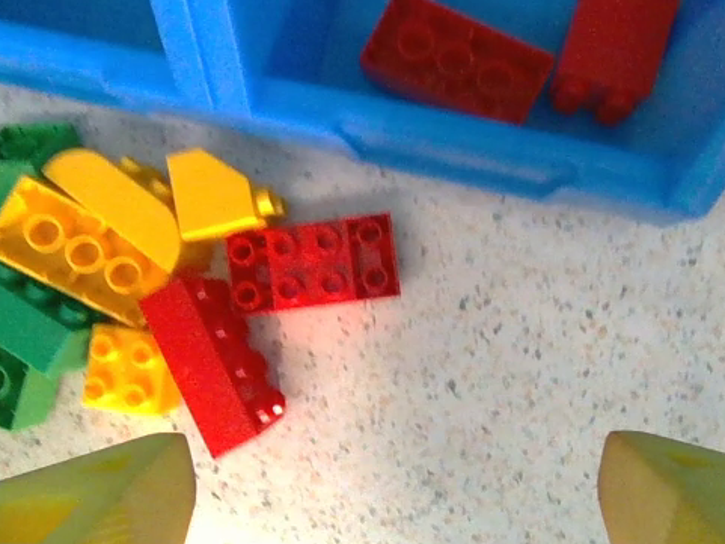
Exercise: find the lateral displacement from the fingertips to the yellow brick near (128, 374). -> Left 0.099 meters
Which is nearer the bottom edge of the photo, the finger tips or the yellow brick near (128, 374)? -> The finger tips
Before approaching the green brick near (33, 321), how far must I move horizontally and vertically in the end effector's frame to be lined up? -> Left 0.132 meters and down 0.049 meters
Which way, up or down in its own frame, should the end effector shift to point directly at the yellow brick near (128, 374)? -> Down
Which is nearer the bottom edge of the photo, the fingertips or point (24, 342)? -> The fingertips
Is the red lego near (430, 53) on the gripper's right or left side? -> Right
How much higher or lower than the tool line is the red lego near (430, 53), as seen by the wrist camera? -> Up 0.040 meters
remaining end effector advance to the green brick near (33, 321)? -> 0.112 meters
